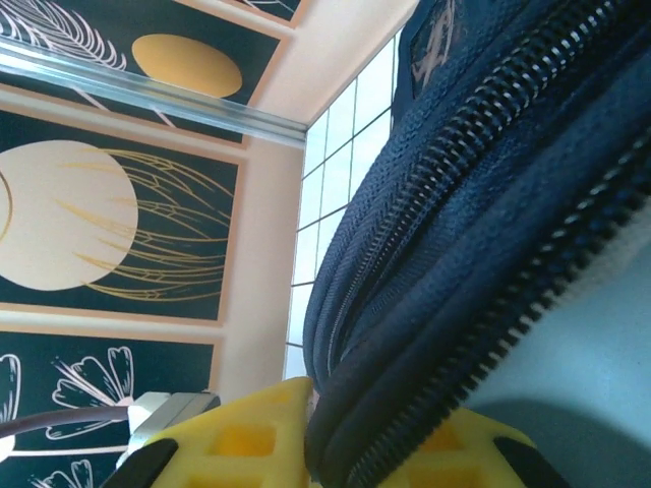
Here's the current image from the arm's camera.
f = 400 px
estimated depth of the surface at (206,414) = 7 cm
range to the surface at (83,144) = 69 cm
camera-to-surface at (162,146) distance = 75 cm
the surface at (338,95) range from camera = 65 cm
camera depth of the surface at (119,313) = 68 cm
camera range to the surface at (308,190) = 71 cm
